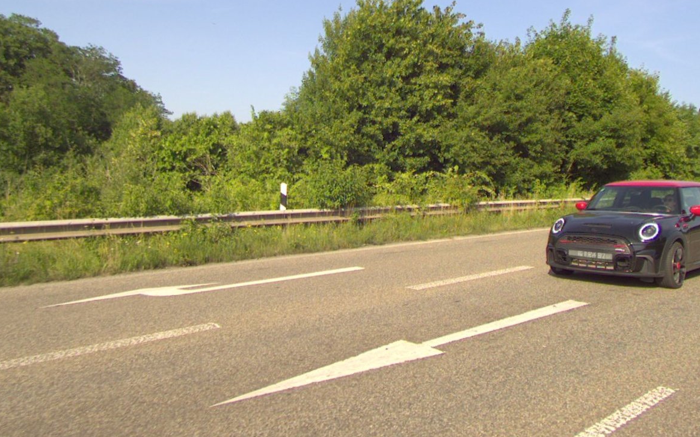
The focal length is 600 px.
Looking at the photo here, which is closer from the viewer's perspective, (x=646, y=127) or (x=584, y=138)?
(x=584, y=138)

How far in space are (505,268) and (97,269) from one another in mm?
6288

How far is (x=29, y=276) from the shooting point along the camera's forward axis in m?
8.16

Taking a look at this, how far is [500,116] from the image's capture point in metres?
20.2

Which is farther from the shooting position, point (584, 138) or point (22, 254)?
point (584, 138)

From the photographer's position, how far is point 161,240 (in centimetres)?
1023

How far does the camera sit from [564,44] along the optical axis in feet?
88.9

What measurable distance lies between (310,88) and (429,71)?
427cm

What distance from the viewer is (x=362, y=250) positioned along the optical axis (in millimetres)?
11702

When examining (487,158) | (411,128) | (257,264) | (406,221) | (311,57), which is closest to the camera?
(257,264)

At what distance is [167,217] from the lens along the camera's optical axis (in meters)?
10.5

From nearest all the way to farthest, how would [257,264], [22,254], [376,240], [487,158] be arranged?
[22,254], [257,264], [376,240], [487,158]

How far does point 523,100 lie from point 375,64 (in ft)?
17.3

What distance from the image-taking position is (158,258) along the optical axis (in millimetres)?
9536

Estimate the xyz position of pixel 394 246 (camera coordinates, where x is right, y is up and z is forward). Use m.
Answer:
(0.91, -0.54, 12.65)

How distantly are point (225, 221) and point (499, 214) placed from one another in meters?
9.54

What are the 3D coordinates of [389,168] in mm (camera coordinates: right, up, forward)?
(1327, 1656, 20308)

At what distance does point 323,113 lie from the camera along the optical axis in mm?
19906

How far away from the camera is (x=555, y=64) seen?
25.9 m

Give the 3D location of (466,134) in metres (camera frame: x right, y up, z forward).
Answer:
(3.76, 2.62, 19.43)

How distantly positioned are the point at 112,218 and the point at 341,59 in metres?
12.1

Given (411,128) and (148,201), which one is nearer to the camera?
(148,201)

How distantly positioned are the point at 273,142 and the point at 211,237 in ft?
23.4
